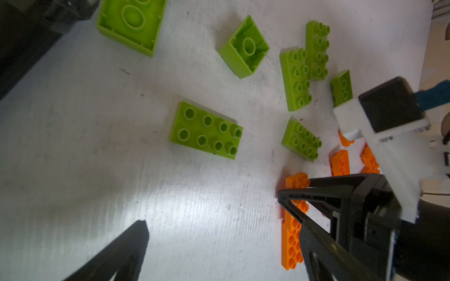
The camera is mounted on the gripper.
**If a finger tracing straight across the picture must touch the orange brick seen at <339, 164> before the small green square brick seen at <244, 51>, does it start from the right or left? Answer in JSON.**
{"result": "right"}

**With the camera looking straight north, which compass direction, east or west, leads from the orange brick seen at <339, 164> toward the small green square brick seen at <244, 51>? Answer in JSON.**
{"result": "west"}

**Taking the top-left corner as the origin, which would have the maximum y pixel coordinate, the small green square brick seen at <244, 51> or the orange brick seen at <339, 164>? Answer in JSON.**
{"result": "the orange brick"}

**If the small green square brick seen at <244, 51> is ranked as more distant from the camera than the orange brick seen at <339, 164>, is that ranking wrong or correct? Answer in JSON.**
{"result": "wrong"}

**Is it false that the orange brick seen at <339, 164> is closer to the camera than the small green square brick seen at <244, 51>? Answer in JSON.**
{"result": "yes"}

